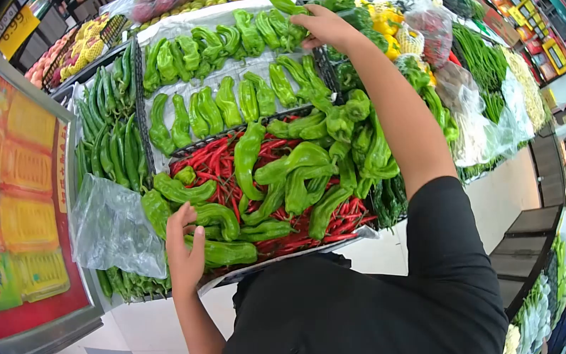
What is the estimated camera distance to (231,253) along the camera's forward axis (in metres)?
0.452

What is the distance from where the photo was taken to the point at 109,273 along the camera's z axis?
1.302 ft

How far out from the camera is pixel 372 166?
1.276ft

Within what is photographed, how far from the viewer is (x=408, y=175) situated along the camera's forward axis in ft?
0.845

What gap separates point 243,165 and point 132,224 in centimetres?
31.3

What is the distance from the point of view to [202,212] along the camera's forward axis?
17.23 inches

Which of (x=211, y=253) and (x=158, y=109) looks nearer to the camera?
(x=211, y=253)

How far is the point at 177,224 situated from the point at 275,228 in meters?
0.203

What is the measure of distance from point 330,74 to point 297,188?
13.09 inches

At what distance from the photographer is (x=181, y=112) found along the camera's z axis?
1.690 ft

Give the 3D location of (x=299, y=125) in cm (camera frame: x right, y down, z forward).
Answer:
(3.4, -10.5, 43.6)

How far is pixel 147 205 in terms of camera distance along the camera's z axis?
1.301ft

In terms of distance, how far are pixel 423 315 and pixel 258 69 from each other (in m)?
0.654

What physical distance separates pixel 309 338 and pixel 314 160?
0.319 metres

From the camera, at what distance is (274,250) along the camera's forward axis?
49.0 centimetres

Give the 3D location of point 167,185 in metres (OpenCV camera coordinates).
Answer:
(-0.251, 0.015, 0.427)

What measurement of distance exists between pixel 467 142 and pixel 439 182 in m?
0.452

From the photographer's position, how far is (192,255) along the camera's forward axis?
333 millimetres

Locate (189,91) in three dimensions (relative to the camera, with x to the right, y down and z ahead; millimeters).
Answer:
(-270, -247, 554)
